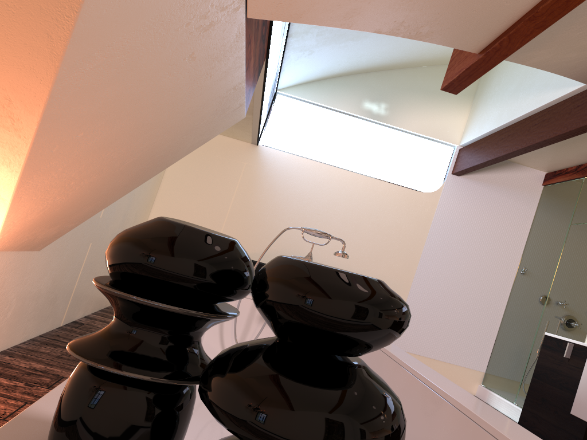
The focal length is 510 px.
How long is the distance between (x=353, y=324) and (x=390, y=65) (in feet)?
17.8

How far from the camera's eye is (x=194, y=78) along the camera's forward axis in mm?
1826

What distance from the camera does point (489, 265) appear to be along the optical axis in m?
5.45

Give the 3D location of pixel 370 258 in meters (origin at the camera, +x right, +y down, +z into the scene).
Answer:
(0.81, 0.19, 5.33)

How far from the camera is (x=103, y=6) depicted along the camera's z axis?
1.11 m

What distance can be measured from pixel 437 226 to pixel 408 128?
1092 mm

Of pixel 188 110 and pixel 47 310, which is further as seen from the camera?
pixel 47 310

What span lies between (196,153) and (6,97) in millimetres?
3899

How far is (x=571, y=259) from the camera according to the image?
15.2 ft

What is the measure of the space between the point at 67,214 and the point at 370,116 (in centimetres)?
374

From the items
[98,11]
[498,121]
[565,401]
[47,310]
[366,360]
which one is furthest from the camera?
[498,121]

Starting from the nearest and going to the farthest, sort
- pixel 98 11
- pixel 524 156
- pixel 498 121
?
pixel 98 11 < pixel 498 121 < pixel 524 156

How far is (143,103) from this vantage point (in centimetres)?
174

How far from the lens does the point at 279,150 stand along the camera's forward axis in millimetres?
5302

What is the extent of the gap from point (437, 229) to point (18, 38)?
4.77 metres

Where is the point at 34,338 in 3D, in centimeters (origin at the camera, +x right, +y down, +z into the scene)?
(-156, 59, 306)

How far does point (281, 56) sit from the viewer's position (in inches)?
171

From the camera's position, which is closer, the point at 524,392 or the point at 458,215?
the point at 524,392

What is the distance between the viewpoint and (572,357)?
2120mm

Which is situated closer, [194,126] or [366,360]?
[366,360]

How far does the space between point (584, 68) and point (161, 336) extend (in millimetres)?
3426

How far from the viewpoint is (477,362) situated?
5441 millimetres

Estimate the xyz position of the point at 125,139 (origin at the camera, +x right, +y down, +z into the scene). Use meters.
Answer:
(-0.64, -0.39, 1.95)
